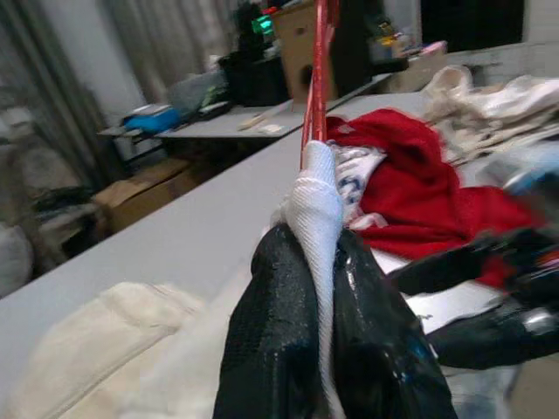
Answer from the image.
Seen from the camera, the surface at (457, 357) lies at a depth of 18 cm.
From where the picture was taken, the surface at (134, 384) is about 27 cm away.
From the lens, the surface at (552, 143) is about 62 cm away.
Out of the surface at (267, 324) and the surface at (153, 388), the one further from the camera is the surface at (153, 388).
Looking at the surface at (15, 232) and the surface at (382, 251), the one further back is the surface at (15, 232).
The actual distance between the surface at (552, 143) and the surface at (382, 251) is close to 41 cm.
